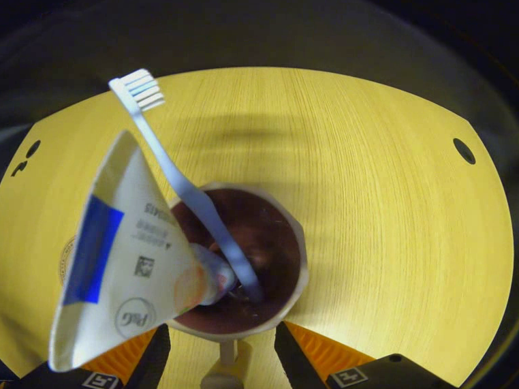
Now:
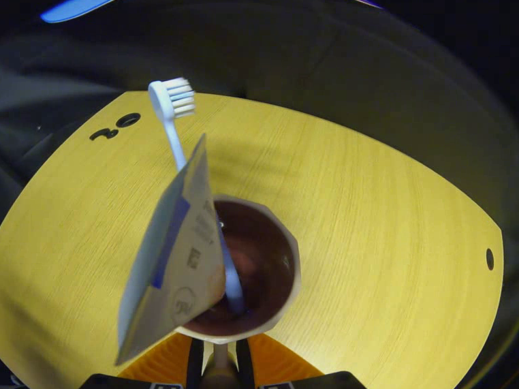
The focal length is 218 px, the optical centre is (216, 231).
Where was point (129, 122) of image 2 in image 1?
[34, 151]
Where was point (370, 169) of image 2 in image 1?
[217, 98]
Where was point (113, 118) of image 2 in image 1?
[24, 151]
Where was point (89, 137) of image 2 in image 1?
[11, 175]
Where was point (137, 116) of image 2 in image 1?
[38, 143]
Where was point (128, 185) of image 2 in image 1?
[32, 201]
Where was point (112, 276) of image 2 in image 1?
[33, 271]
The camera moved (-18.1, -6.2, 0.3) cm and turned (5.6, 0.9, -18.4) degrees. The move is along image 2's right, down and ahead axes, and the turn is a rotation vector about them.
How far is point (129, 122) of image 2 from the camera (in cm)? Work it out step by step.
In image 1: (34, 151)
Lens distortion: too large to triangulate
Estimated depth ≈ 36.6 cm
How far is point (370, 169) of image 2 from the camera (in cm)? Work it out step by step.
In image 1: (217, 98)
Lens distortion: too large to triangulate
Estimated depth ≈ 26.8 cm
